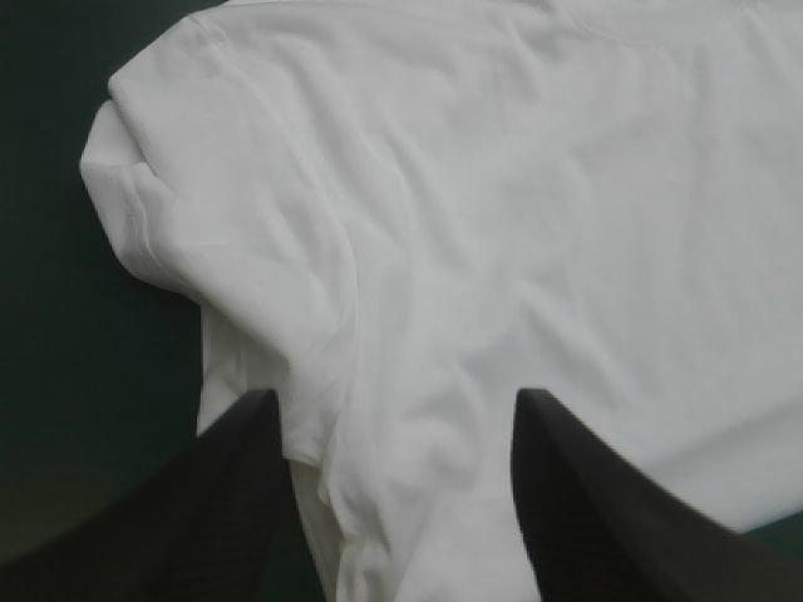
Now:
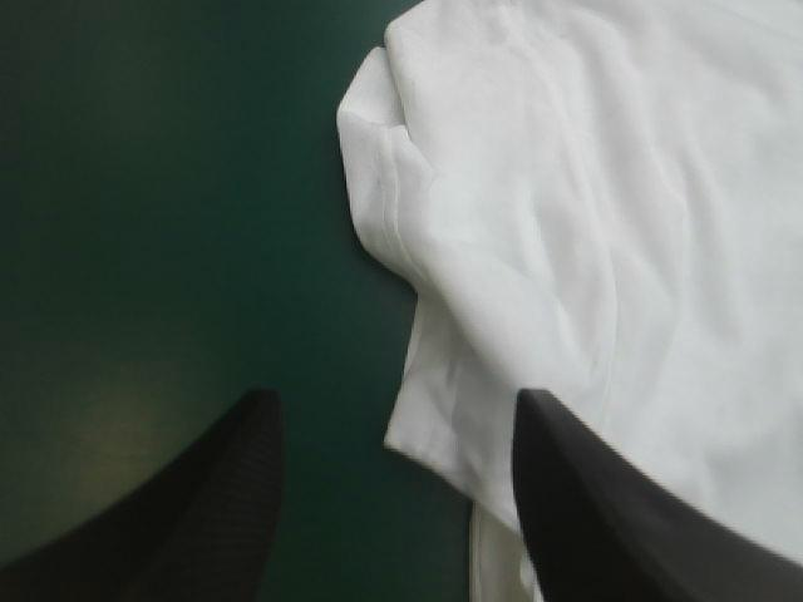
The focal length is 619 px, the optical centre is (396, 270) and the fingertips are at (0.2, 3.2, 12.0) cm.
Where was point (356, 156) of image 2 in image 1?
[104, 197]
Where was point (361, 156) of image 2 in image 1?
[109, 196]
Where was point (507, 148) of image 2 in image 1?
[238, 160]
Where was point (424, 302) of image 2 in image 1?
[204, 309]
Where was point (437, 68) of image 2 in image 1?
[162, 107]
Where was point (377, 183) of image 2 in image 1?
[127, 217]
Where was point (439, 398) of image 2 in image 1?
[234, 383]
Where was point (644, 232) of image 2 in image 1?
[368, 201]
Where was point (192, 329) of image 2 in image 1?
out of view
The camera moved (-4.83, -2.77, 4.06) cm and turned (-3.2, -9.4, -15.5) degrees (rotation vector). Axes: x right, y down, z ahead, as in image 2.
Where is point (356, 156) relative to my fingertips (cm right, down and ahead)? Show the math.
Match in image 1: (104, 197)
Lens distortion: small
Without the rotation = (104, 197) rotated by (3.2, 9.4, 15.5) degrees = (249, 108)
Parallax in x = 249 - 356 = -107 px
Pixels from centre = 249 - 396 = -147 px
Depth = (focal length * move right - pixels from centre * move ahead) / parallax = (619 * (-4.83) - (-147) * 4.06) / (-107) = (-2989.77 - (-596.82)) / (-107) = -2392.95 / (-107) = 22.4 cm
Right of the camera = (x - centre x) * depth / focal length = (356 - 396) * 22.4 / 619 = -1.4 cm
Down from the camera = (y - centre y) * depth / focal length = (156 - 270) * 22.4 / 619 = -4.1 cm
From the fingertips = (right, down, depth) - fingertips = (-1.4, -4.1, 22.4) - (0.2, 3.2, 12.0) = (-1.6, -7.3, 10.4) cm
Is that point where the fingertips would close? no
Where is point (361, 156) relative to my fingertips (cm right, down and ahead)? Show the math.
Match in image 1: (109, 196)
Lens distortion: small
Without the rotation = (109, 196) rotated by (3.2, 9.4, 15.5) degrees = (254, 108)
Parallax in x = 254 - 361 = -107 px
Pixels from centre = 254 - 396 = -142 px
Depth = (focal length * move right - pixels from centre * move ahead) / parallax = (619 * (-4.83) - (-142) * 4.06) / (-107) = (-2989.77 - (-576.52)) / (-107) = -2413.25 / (-107) = 22.6 cm
Right of the camera = (x - centre x) * depth / focal length = (361 - 396) * 22.6 / 619 = -1.3 cm
Down from the camera = (y - centre y) * depth / focal length = (156 - 270) * 22.6 / 619 = -4.2 cm
From the fingertips = (right, down, depth) - fingertips = (-1.3, -4.2, 22.6) - (0.2, 3.2, 12.0) = (-1.5, -7.4, 10.6) cm
Is that point where the fingertips would close? no
